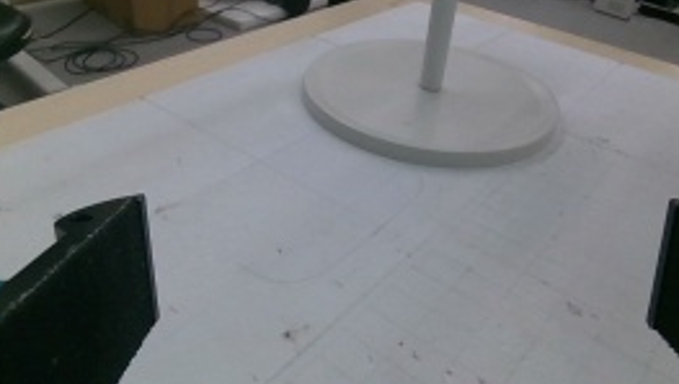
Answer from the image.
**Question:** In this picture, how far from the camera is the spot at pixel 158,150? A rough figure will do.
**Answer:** Close to 38 cm.

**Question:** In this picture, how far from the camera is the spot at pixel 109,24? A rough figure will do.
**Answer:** Close to 225 cm.

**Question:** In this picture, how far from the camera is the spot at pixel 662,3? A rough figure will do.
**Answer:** Close to 302 cm.

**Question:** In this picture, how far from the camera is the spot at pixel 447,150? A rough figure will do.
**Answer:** Close to 39 cm.

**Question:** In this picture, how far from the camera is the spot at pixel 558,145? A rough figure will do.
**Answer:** Close to 43 cm.

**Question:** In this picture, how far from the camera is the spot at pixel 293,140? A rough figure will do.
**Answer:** Close to 41 cm.

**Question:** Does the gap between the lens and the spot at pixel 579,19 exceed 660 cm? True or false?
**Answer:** false

